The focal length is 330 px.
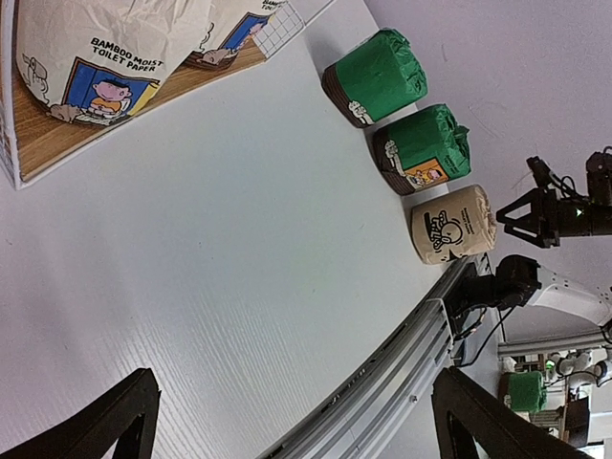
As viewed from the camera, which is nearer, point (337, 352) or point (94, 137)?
point (94, 137)

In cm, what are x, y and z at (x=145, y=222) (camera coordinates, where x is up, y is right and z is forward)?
(0.1, -11.4, 22.7)

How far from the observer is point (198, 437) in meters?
0.206

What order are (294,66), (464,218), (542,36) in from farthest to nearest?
(542,36)
(464,218)
(294,66)

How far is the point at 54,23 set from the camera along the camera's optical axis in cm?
10.9

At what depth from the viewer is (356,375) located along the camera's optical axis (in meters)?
0.339

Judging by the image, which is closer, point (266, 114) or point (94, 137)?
point (94, 137)

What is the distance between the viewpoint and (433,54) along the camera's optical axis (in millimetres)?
655

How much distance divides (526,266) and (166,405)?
0.574 meters

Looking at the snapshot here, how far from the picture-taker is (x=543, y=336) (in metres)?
0.632

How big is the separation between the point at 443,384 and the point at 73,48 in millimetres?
219

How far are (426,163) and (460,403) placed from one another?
403 mm

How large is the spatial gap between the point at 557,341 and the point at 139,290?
2.905ft

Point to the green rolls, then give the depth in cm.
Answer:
(378, 76), 38.4 cm

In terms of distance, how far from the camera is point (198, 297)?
24.2cm

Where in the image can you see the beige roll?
(454,225)

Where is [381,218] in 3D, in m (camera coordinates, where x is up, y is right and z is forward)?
(0.008, 0.118, 0.448)

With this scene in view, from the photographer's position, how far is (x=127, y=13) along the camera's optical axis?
0.116 metres

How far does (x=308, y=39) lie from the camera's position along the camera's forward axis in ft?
1.462
